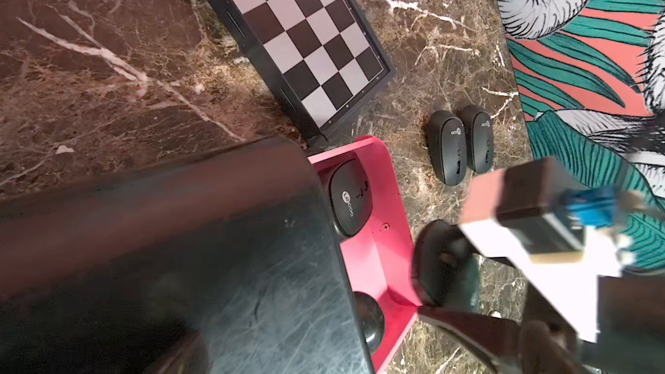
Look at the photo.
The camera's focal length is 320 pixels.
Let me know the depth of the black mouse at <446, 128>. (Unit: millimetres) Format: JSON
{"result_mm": 424}
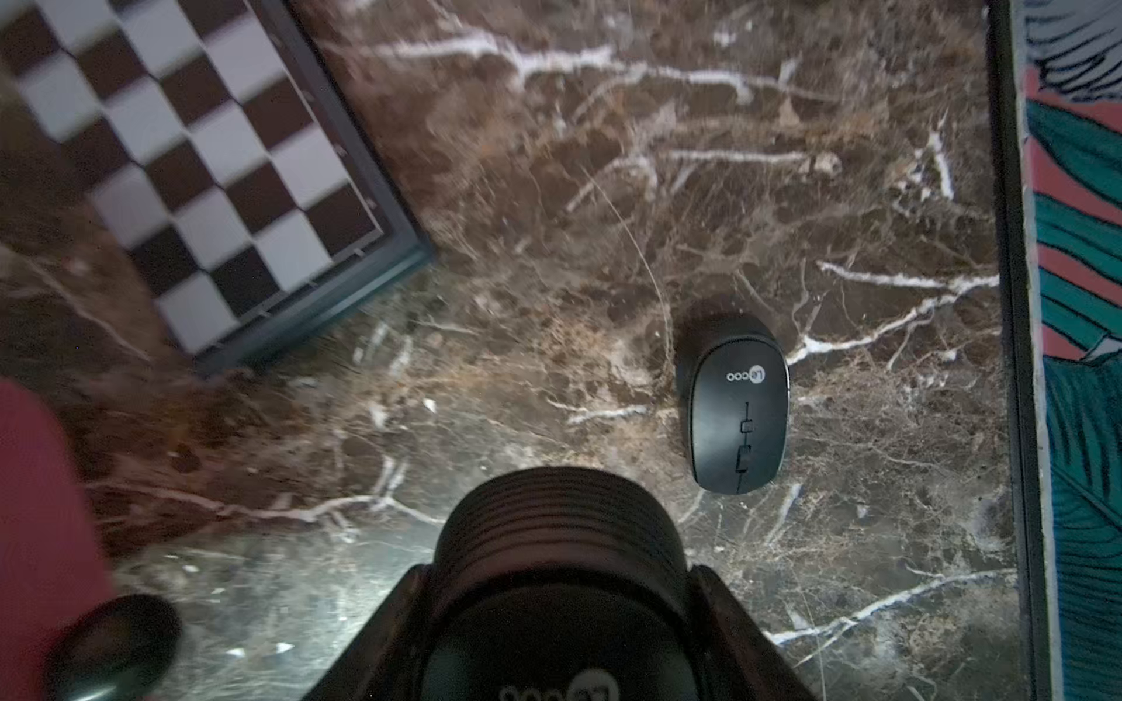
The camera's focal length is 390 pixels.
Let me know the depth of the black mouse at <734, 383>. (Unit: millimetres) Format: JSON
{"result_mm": 212}
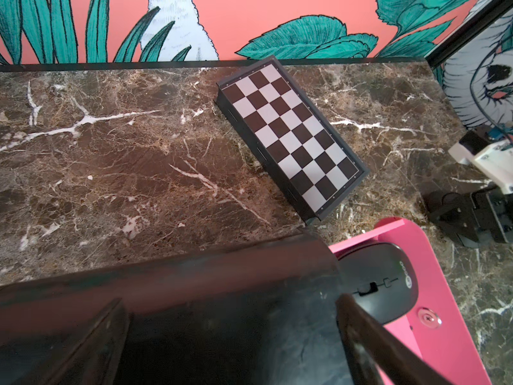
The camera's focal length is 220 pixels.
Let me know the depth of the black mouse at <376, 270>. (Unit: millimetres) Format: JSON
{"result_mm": 174}
